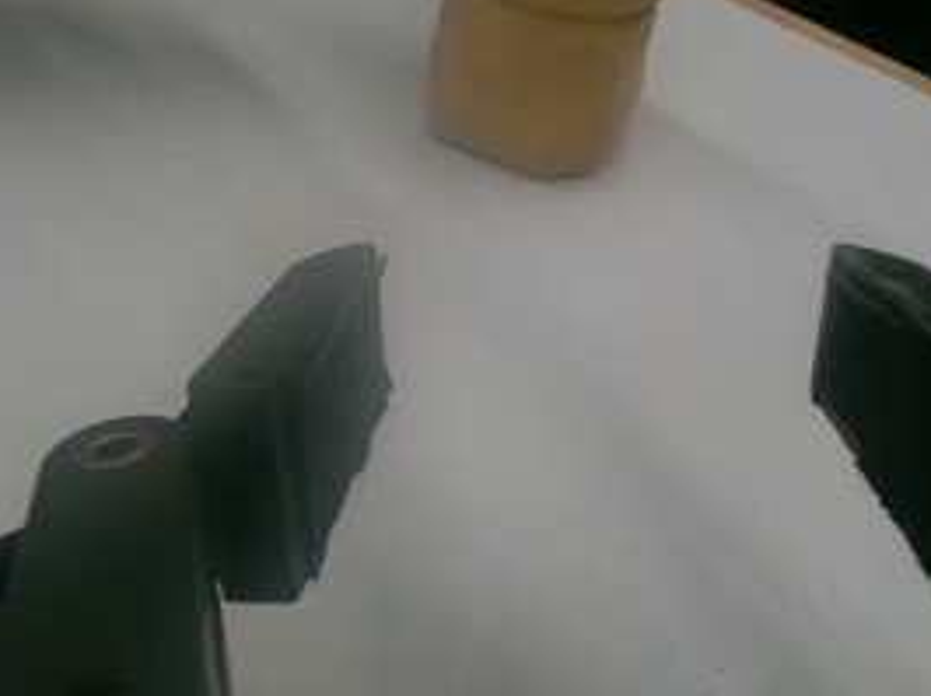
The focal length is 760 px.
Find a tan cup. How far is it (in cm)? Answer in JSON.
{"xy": [544, 40], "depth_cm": 22.5}
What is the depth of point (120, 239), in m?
0.195
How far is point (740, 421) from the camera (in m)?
0.189
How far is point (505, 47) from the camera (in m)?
0.230
